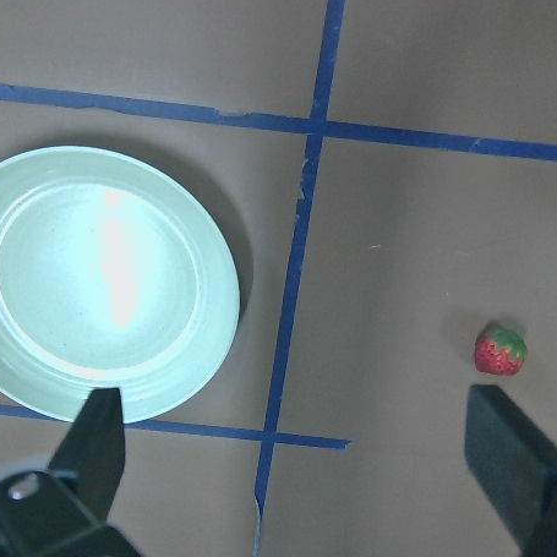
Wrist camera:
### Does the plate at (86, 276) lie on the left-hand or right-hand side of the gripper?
For alignment with the plate at (86, 276), the direction of travel is left.

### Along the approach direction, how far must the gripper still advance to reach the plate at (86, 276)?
The fingertips would come level with the plate at (86, 276) after a forward move of 22.4 cm.

